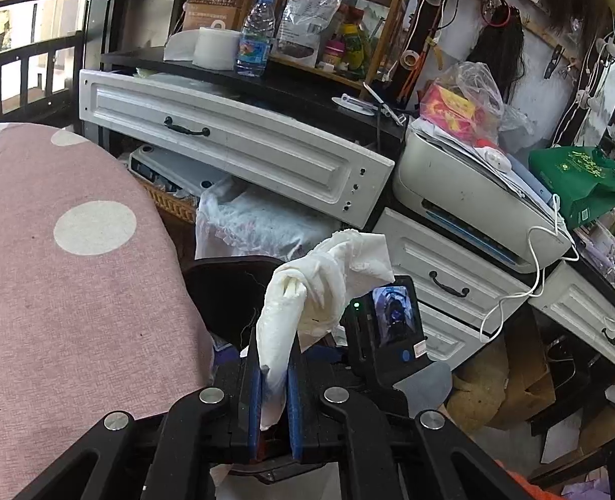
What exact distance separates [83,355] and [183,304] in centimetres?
7.2

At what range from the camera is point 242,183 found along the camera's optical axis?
31.44 inches

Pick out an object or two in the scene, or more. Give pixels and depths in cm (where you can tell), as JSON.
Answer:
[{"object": "crumpled white tissue", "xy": [324, 277], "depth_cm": 12.5}, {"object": "pink dotted table", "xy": [22, 297], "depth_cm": 13.4}, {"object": "trailing white cable", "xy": [540, 272]}, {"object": "printer", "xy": [475, 202], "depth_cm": 49.3}, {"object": "dark trash bin", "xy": [223, 292], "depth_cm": 47.1}]

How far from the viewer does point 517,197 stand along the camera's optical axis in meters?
0.454

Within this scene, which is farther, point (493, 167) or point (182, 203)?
point (182, 203)

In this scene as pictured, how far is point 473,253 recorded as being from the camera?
59.8 cm

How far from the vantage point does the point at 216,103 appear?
0.506m

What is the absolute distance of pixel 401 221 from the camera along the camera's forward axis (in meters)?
0.601

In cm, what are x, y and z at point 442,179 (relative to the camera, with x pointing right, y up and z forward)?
(23.8, 12.2, 49.5)

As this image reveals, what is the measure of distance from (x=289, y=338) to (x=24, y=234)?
8.91 inches

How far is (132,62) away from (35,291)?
693 mm

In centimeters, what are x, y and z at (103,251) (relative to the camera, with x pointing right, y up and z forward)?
(-14.5, 0.0, 18.7)

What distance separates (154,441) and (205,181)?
0.800 metres

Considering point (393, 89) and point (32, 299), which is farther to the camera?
point (393, 89)

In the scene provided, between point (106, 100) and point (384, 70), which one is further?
point (384, 70)

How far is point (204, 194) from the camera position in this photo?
2.422ft

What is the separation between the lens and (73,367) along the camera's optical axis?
122 millimetres

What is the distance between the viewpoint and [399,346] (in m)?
0.217
